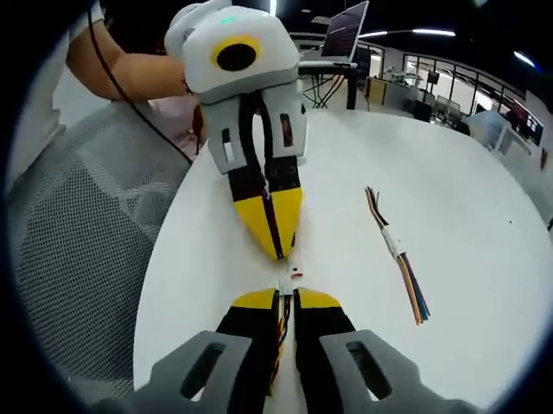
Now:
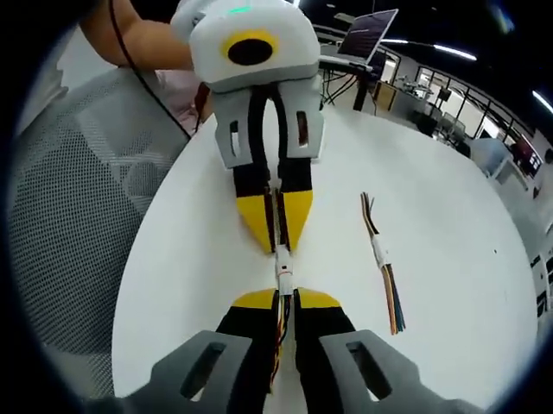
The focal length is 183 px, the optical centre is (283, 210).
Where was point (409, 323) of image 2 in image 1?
[433, 310]
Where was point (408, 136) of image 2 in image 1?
[405, 125]
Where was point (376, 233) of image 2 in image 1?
[385, 224]
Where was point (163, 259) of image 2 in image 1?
[177, 277]
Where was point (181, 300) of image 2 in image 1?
[198, 314]
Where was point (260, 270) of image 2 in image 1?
[269, 274]
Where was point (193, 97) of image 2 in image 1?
[190, 122]
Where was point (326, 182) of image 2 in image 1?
[328, 183]
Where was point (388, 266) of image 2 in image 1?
[403, 255]
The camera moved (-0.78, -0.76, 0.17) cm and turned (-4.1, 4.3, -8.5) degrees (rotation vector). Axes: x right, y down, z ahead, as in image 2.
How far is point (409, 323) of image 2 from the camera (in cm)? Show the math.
In image 1: (433, 310)
Lens distortion: too large to triangulate
Depth ≈ 11.1 cm
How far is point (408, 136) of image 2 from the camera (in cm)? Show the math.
In image 1: (405, 125)
Lens distortion: too large to triangulate
Depth ≈ 42.1 cm
